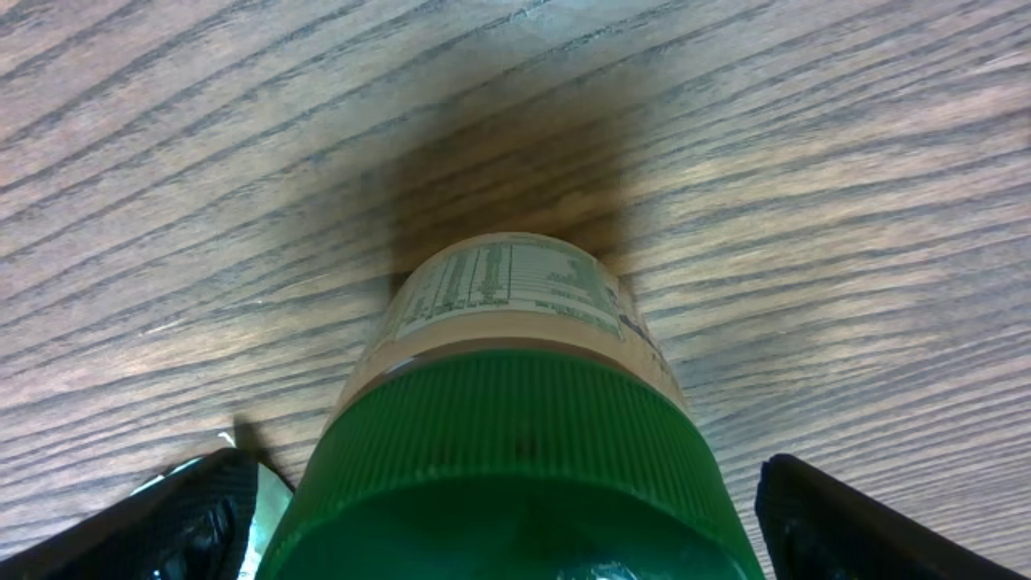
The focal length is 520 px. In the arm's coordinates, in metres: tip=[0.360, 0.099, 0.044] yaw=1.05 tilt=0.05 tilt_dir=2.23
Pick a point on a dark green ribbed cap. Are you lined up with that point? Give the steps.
Dark green ribbed cap: pixel (513, 466)
Where the gripper would land: (508, 348)
Offset right in the image ≈ 0.000 m
Offset up in the image ≈ 0.024 m (as if seen from straight overhead; perspective puts the point's pixel below the landing spot)
Image right, in the arm's axes = (cos(yaw), sin(yaw)) = (cos(1.05), sin(1.05)) = (0.498, 0.867)
Image up, in the arm's axes = (-sin(yaw), cos(yaw)) = (-0.867, 0.498)
Move = offset right × image right + offset up × image up = 0.000 × (0.498, 0.867) + 0.024 × (-0.867, 0.498) = (-0.021, 0.012) m
Goal = tip + move = (0.360, 0.099) + (-0.021, 0.012) = (0.339, 0.111) m
Distance to move = √((-0.021)² + 0.012²) = 0.024 m
Lined up (within 0.02 m)? 0.024 ≥ 0.02, so no
